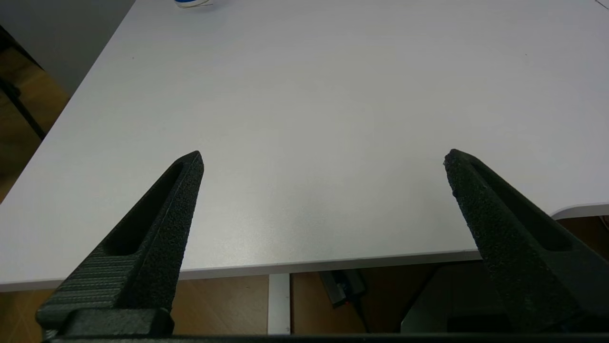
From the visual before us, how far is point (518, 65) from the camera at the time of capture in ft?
0.960

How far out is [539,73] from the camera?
0.928 feet

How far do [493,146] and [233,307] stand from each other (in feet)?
2.563

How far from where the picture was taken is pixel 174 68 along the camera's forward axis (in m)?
0.371

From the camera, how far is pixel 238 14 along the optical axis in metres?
0.430

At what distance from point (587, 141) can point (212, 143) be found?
30.8cm

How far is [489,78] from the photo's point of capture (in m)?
0.288

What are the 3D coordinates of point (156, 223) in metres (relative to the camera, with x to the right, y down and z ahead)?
(-0.039, 0.015, 0.083)

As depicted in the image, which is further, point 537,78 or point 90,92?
point 90,92

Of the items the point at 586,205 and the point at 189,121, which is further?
the point at 189,121

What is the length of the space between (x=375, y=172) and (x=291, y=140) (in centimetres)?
8.0

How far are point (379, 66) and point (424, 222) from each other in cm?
17.8

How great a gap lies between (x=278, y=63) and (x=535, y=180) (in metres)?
0.266

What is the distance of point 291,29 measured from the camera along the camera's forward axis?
1.266ft

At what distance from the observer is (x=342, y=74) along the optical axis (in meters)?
0.320

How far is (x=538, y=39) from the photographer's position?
31.1 centimetres

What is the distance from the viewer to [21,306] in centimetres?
105.6

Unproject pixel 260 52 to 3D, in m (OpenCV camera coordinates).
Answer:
(-0.049, -0.139, 0.365)

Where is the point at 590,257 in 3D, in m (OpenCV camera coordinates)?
(0.066, 0.020, 0.070)

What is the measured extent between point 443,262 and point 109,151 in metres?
0.317

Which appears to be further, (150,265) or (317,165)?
(317,165)

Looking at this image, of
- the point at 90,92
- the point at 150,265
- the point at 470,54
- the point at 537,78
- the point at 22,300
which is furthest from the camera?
the point at 22,300

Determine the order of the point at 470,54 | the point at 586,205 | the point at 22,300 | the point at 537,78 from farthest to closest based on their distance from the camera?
the point at 22,300 > the point at 470,54 > the point at 537,78 > the point at 586,205
